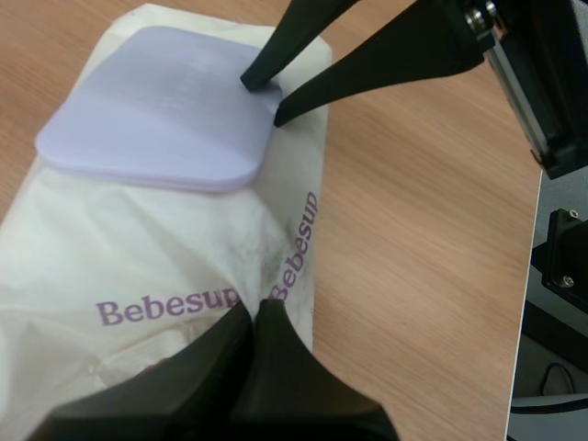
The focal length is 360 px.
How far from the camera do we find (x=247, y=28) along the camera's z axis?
198 mm

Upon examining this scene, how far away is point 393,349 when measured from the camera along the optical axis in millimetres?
201

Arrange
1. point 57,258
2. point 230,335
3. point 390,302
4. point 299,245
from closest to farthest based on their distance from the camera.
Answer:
point 230,335 → point 57,258 → point 299,245 → point 390,302

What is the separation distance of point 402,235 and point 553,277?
4.63 inches

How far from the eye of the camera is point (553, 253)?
0.267 metres

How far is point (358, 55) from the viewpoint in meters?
0.115

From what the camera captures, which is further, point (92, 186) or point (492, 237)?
point (492, 237)

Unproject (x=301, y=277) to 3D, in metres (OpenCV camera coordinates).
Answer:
(0.001, 0.025, 0.155)

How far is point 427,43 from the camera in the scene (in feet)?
0.336

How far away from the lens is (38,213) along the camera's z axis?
0.119 m

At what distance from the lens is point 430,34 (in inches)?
3.95

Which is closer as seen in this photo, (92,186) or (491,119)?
(92,186)

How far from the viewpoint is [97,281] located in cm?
11.9

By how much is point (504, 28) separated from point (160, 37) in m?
0.143

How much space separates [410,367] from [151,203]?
0.532 ft

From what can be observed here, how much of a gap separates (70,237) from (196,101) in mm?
66

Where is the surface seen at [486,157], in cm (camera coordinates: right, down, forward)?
(16.0, -5.4, 30.6)

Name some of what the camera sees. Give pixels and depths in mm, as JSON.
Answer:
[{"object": "wooden table", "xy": [412, 229], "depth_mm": 246}, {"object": "crinkly white wipes pack", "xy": [175, 244], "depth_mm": 119}]
